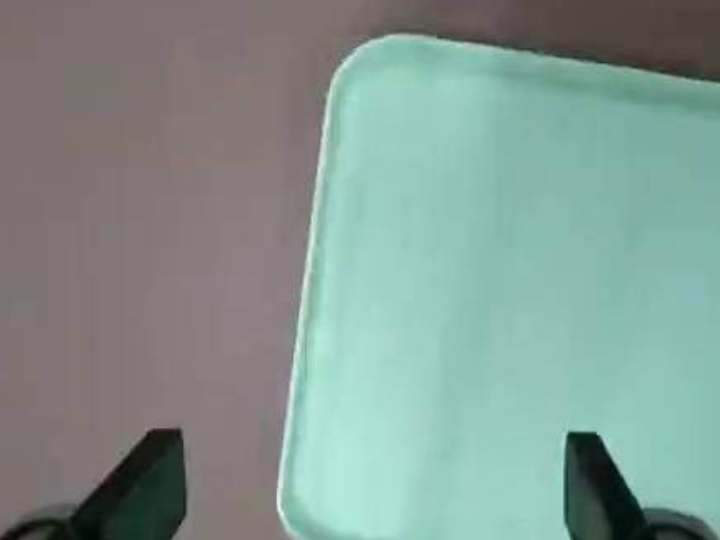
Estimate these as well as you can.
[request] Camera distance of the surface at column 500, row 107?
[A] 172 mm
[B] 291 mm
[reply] B
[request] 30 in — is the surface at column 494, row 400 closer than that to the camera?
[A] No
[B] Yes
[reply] B
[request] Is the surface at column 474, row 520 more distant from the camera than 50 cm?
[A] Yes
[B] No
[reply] B
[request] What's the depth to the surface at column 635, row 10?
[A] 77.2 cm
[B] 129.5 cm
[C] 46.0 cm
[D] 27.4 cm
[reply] D
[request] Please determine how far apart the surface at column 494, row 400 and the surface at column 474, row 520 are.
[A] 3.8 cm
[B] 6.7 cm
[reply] B
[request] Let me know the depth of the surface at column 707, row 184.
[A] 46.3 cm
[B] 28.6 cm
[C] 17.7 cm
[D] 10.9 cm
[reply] B
